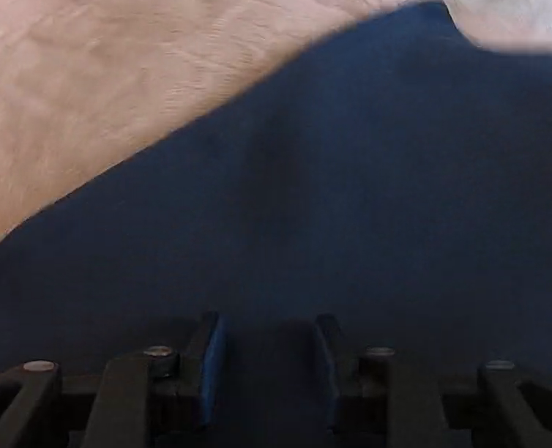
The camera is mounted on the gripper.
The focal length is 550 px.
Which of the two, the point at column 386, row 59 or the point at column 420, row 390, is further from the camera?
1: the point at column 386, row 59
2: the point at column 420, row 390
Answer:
1
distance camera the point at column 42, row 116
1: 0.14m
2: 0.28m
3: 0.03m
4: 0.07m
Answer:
2
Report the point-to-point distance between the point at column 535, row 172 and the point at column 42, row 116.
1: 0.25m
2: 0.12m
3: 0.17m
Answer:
1
